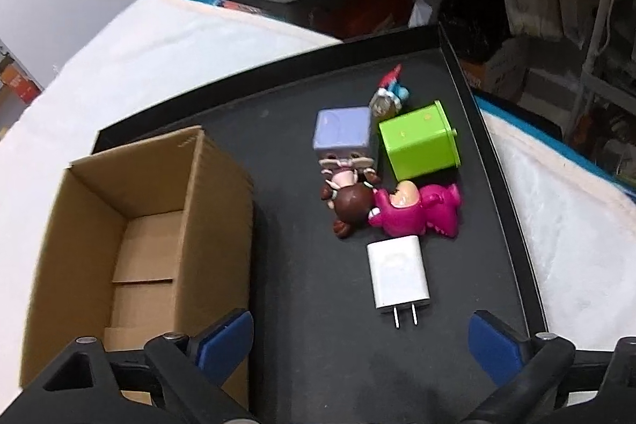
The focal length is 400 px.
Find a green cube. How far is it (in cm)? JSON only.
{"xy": [418, 143], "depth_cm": 26.8}
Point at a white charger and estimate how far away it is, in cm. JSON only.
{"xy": [398, 273], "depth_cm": 25.6}
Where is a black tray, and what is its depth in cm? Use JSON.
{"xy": [295, 165], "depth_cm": 33.4}
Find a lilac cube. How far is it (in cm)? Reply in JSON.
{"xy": [343, 130], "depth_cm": 28.8}
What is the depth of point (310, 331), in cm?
26.7
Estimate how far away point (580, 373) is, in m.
0.08
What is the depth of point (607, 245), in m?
0.24
